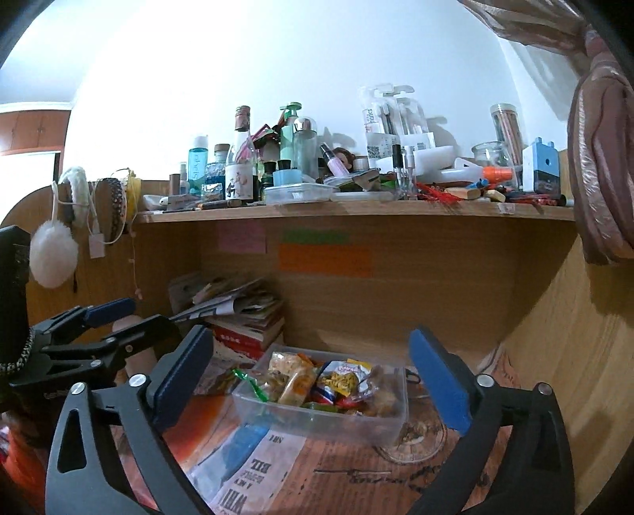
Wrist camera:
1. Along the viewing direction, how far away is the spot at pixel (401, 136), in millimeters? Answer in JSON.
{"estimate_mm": 366}
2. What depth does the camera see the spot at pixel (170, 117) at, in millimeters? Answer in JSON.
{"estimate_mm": 605}
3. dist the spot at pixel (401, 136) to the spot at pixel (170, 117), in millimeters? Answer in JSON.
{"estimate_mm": 718}
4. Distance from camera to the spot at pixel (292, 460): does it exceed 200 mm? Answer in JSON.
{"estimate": true}
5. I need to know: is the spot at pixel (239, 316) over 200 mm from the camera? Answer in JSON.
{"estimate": true}
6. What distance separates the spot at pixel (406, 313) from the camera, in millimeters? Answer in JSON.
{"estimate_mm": 470}
